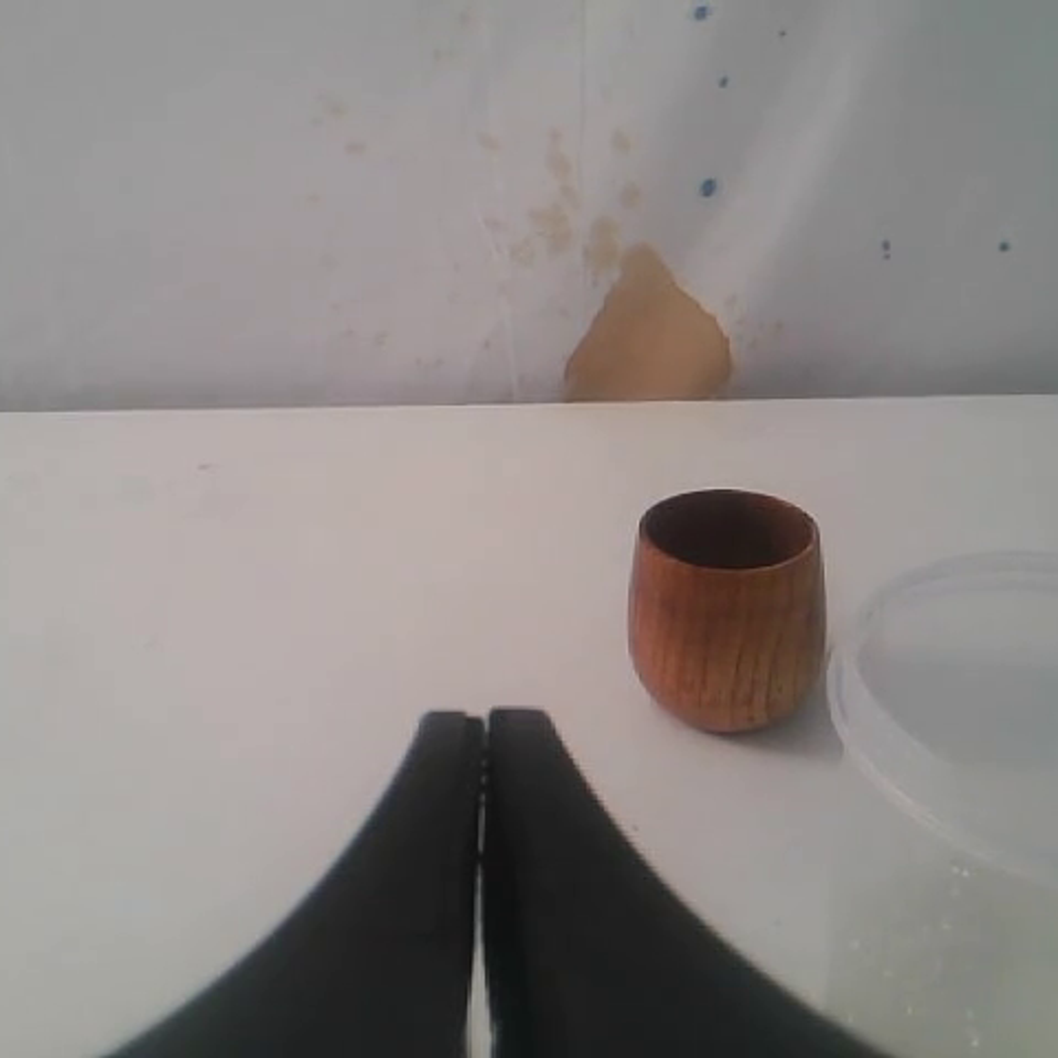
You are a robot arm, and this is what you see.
Q: Reading this image like a line of Arabic text, which would you reach first, the frosted plastic cup seen at 1019,706 or the small wooden cup seen at 726,607? Format: JSON
A: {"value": "the frosted plastic cup"}
Q: If you were moving the frosted plastic cup seen at 1019,706 instead, would you move it right or left, as the camera sees it, to put it dead centre? Format: JSON
A: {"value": "left"}
Q: Assuming x increases rightward, does the small wooden cup seen at 726,607 have a smaller x-coordinate than the image's centre pixel? Format: JSON
A: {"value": "no"}
